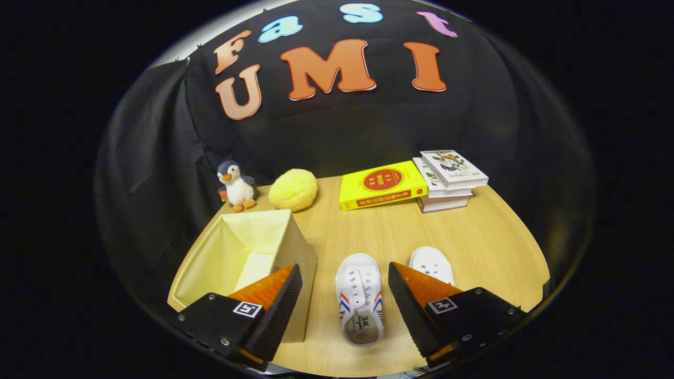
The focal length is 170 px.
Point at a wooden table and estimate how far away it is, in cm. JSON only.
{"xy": [400, 231], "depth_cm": 40.0}
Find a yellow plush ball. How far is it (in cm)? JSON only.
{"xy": [293, 190], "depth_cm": 50.2}
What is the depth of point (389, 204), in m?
0.508
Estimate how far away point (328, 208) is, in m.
0.547
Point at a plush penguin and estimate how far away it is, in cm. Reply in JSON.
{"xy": [237, 185], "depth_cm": 57.5}
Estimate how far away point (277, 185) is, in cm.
50.9
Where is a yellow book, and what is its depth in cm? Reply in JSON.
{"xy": [381, 184], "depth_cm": 50.7}
